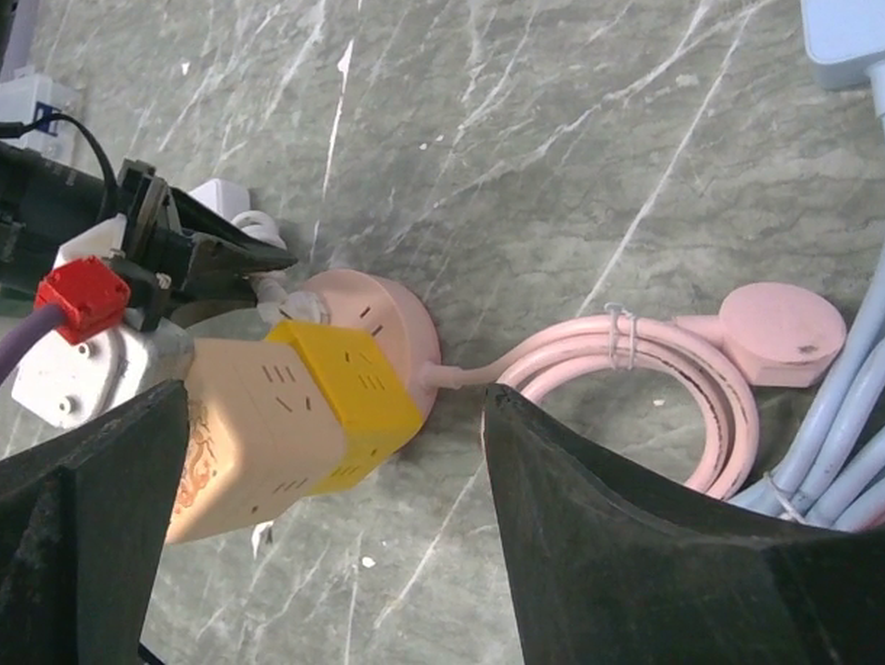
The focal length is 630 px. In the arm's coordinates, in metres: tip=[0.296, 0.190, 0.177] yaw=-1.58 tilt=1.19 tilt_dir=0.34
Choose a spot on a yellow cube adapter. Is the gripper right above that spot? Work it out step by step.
Yellow cube adapter: at (348, 366)
Going straight down, the gripper lands at: (593, 411)
Gap right in the picture ≈ -0.085 m
Gap up in the picture ≈ 0.021 m
Picture right, in the arm's axes = (cos(yaw), sin(yaw)) = (cos(-1.58), sin(-1.58)) = (-0.009, -1.000)
Picture up, in the arm's axes = (-sin(yaw), cos(yaw)) = (1.000, -0.009)
Move = gap right × picture right + gap up × picture up = -0.085 × (-0.009, -1.000) + 0.021 × (1.000, -0.009) = (0.022, 0.085) m
Target = tip + move = (0.296, 0.190) + (0.022, 0.085) = (0.318, 0.275) m
Distance to move = √(0.022² + 0.085²) = 0.088 m
Lined up (within 0.02 m)? 0.088 ≥ 0.02, so no
